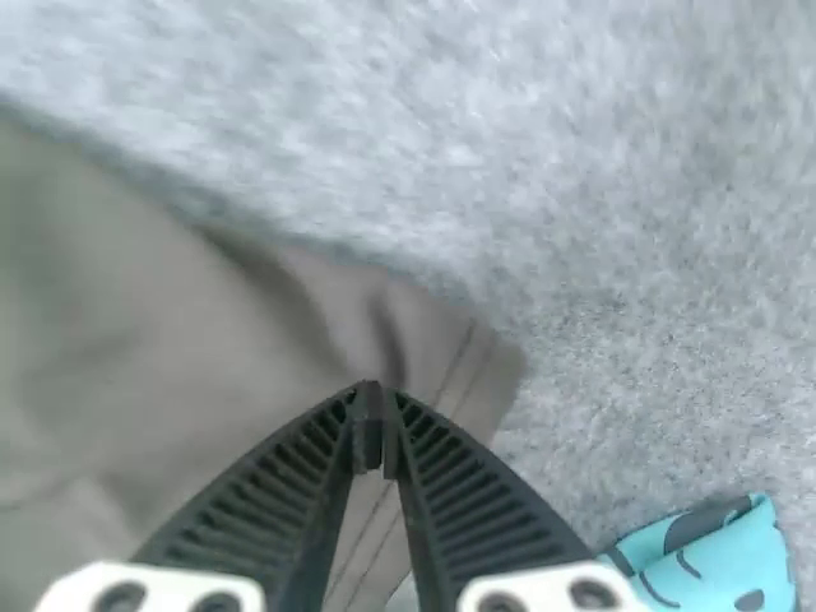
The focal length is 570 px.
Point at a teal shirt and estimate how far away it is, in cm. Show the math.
Location: (696, 561)
Edge pixels: (603, 552), (791, 552)
Apparent size = 791 - 603 = 188 px
True size ≈ 6.1 cm
Depth = focal length · true size / apparent size = 570 · 6.1 / 188 = 18.5 cm
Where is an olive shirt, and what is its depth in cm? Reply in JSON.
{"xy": [153, 333], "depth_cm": 16.2}
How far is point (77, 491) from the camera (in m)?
0.163
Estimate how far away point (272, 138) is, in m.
0.158
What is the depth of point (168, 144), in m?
0.155
